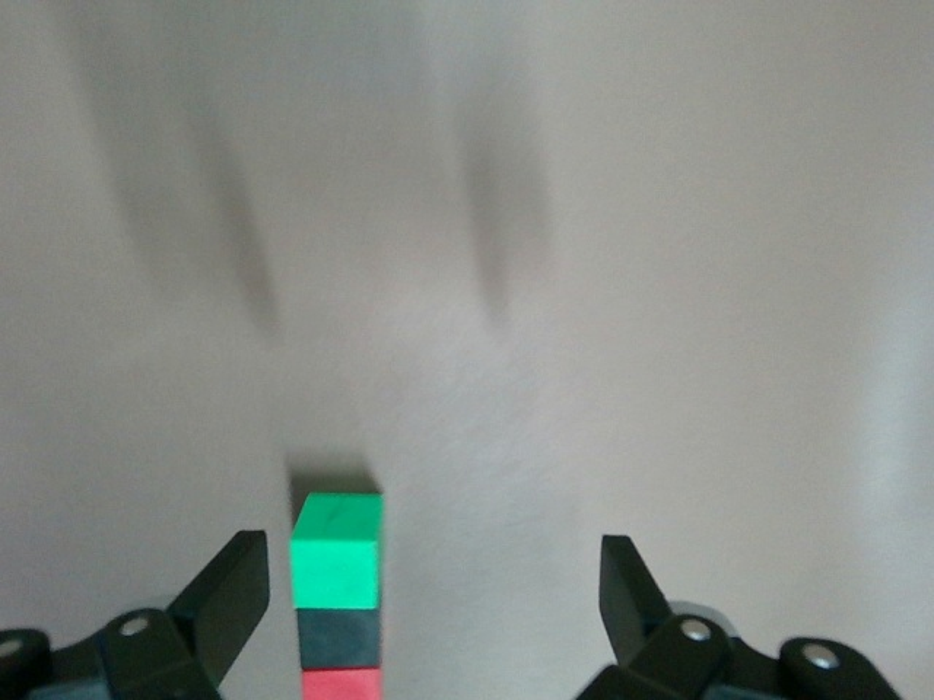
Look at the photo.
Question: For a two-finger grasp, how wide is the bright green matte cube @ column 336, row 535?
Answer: 0.036 m.

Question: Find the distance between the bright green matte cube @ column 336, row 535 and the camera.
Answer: 0.235 m.

